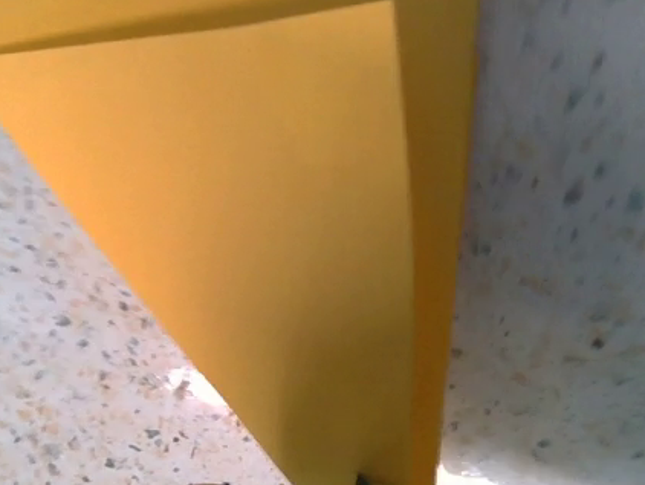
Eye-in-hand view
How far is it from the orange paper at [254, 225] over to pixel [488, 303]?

about 5 cm

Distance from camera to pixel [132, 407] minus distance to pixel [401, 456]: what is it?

about 3 cm

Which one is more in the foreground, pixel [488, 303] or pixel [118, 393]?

pixel [488, 303]

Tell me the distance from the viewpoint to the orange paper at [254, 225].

about 12 cm

